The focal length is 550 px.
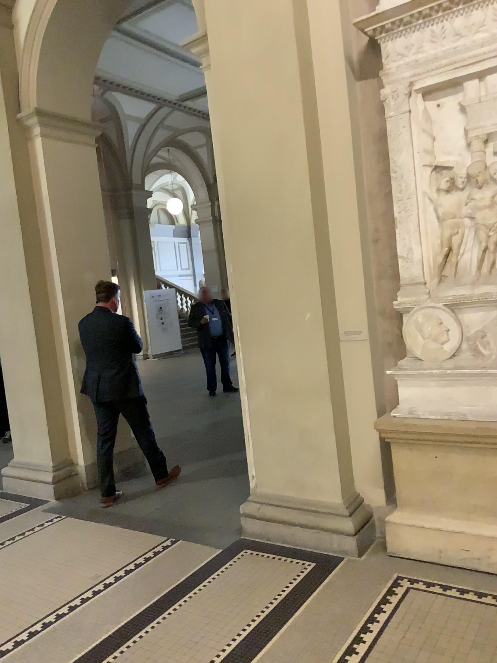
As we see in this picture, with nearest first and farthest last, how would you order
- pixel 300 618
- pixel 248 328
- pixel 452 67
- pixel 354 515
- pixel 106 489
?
pixel 300 618 < pixel 452 67 < pixel 354 515 < pixel 248 328 < pixel 106 489

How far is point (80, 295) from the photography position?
16.1 ft

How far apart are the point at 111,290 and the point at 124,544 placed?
1909 millimetres

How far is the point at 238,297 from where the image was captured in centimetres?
346

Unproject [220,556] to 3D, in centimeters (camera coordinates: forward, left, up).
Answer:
(324, 17, -133)

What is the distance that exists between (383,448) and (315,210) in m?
1.45

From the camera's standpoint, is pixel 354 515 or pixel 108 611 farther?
pixel 354 515

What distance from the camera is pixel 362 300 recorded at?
3.27 metres

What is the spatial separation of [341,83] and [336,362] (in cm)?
160

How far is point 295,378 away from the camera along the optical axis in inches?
129

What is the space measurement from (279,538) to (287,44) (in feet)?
9.42

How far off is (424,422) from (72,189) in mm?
3601

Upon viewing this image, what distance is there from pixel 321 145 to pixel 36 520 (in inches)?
130

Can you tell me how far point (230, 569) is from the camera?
3066mm

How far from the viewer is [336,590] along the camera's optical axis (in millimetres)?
2730

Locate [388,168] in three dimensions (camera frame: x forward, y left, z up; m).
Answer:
(3.15, -0.79, 0.92)

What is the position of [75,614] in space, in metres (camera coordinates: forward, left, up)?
(2.80, 0.88, -1.44)

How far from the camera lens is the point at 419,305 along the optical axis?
2982 mm

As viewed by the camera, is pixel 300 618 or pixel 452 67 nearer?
pixel 300 618

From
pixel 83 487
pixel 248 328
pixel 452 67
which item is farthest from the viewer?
pixel 83 487

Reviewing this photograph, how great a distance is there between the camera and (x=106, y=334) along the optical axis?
168 inches

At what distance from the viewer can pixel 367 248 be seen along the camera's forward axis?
3256mm

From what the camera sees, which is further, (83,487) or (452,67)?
(83,487)
